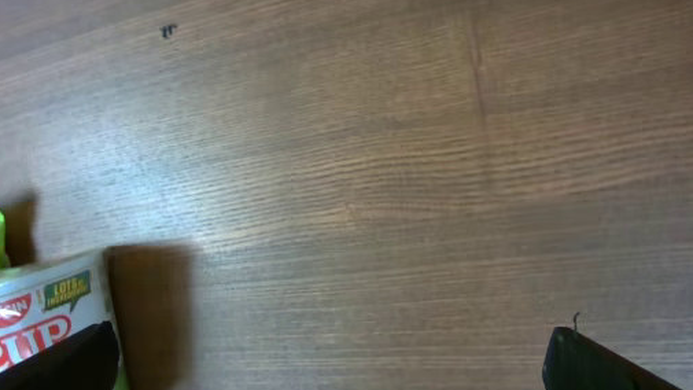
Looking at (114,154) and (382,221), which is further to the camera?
(114,154)

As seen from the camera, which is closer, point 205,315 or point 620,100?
point 620,100

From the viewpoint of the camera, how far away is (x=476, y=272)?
9.02 inches

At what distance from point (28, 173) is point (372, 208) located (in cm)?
23.2

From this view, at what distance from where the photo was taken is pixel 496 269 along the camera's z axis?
0.745ft

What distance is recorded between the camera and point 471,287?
0.754 feet

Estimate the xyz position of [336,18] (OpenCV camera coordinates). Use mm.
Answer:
(-5, -97, 243)

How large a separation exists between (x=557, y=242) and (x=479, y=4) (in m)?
0.126

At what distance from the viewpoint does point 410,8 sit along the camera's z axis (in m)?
0.235

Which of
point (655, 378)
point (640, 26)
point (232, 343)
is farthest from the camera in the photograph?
point (232, 343)

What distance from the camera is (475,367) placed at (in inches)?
9.04

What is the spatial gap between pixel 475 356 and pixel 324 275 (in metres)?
0.088

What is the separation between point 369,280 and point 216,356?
103 mm

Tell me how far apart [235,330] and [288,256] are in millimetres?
55

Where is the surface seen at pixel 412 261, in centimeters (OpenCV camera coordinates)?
(3.4, 3.5, 23.6)

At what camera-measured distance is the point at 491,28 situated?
22.6 centimetres

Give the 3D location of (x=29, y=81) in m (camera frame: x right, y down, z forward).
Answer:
(-0.212, -0.076, 0.286)

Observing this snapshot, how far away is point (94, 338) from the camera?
0.279 feet

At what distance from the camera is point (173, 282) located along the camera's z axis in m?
0.265

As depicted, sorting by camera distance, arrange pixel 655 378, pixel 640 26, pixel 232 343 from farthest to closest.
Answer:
pixel 232 343 → pixel 640 26 → pixel 655 378

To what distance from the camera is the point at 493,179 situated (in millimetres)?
227

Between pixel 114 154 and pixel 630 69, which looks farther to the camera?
pixel 114 154

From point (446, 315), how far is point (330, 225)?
0.076 metres
